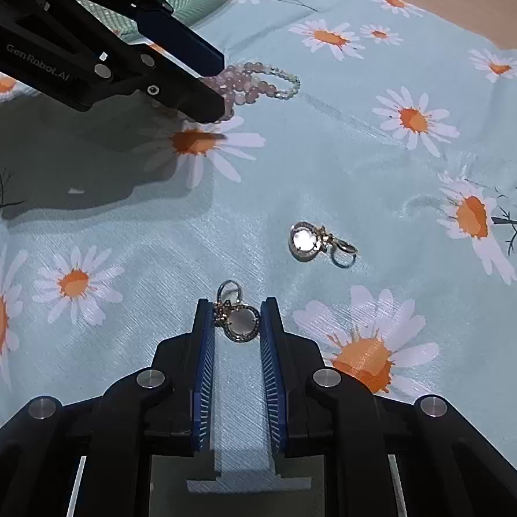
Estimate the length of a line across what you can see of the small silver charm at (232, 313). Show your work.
Real size ≈ 2.1 cm
Edges: (217, 291), (251, 339)
Size in the image = √((251 - 217)² + (339 - 291)²) = 59 px
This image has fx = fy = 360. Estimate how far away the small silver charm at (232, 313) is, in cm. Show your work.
Depth = focal length × real size / size in the image = 360 × 2.1 / 59 = 12.8 cm
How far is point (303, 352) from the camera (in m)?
0.090
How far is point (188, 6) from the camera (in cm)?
27.2
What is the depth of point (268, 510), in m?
0.084
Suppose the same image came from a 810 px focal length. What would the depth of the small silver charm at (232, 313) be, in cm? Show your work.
Depth = focal length × real size / size in the image = 810 × 2.1 / 59 = 28.8 cm
